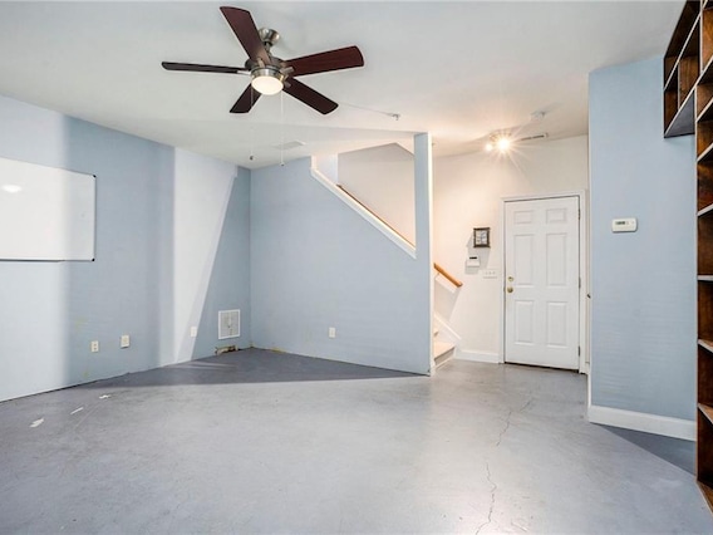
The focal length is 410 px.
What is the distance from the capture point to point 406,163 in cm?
538

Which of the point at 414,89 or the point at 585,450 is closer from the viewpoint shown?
the point at 585,450

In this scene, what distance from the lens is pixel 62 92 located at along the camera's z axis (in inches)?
125

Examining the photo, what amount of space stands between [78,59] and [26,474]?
2.56 m

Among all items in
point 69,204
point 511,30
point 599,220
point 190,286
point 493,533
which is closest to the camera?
point 493,533

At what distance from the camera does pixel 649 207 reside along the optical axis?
2871 millimetres

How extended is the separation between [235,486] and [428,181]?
332cm

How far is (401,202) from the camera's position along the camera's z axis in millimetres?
5409

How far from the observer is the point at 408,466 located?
2.31 metres

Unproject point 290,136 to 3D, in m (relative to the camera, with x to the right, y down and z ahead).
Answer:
(-0.70, -1.39, 4.32)

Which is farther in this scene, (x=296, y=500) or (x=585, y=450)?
(x=585, y=450)

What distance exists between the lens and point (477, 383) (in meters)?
3.98

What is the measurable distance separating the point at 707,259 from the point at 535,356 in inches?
109

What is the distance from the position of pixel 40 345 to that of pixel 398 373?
3.36 m

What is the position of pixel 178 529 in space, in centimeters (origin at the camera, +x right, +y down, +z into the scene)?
(-76, 112, 172)

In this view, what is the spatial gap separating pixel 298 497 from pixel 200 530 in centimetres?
46

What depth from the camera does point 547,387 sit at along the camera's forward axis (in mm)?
3890

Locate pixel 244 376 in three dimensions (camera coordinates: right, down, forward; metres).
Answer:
(-1.16, 1.12, 4.20)

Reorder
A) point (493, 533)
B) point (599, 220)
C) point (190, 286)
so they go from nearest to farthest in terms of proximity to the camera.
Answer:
point (493, 533) < point (599, 220) < point (190, 286)

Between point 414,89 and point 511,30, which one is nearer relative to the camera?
point 511,30

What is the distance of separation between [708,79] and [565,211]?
257cm

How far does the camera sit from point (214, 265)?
205 inches

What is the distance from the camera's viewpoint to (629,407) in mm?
2921
